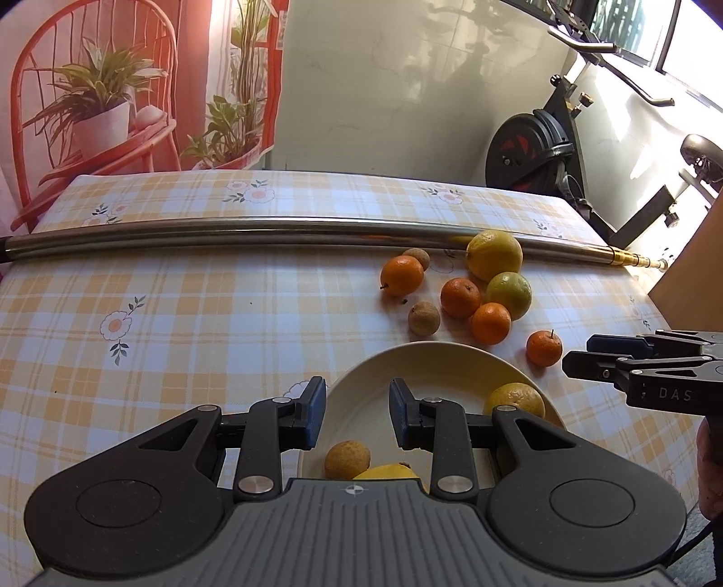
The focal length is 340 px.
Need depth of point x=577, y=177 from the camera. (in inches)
35.9 in
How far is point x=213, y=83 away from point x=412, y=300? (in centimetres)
81.2 cm
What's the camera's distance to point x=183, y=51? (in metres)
0.530 m
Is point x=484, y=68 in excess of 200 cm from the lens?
no
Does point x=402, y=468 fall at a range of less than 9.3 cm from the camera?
no
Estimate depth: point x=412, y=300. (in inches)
12.2 in
